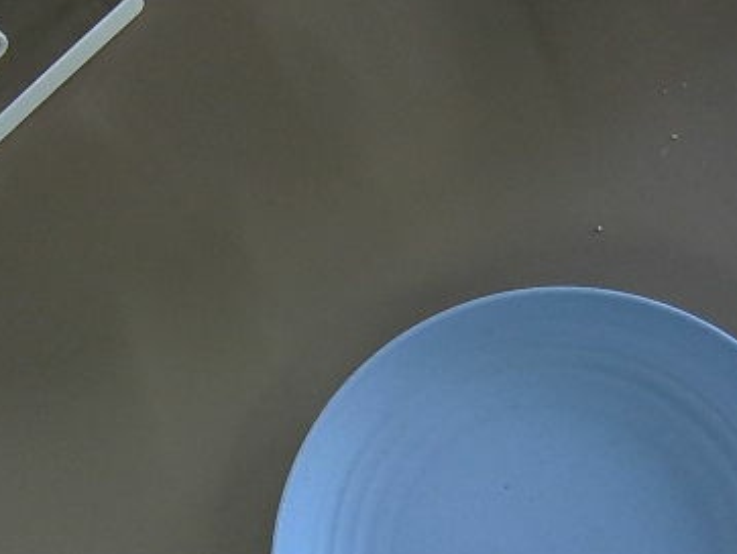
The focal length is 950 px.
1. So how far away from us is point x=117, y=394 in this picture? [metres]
Roughly 0.406m from the viewpoint.
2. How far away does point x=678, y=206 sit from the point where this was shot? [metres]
That's 0.399m.
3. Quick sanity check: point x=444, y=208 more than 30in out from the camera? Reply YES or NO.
NO
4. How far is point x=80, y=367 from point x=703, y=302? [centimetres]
I'd say 26.5cm.
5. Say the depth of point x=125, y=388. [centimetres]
About 40.6cm from the camera.
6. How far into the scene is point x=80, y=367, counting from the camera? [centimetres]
It's roughly 40.9cm from the lens.
